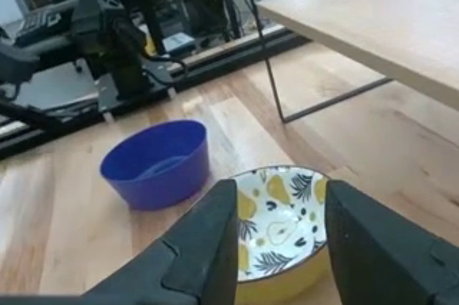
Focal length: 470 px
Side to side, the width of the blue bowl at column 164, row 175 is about 0.099 m.
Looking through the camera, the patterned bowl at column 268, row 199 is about 0.371 m away.
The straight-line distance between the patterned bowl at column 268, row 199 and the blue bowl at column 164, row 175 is 0.121 m.
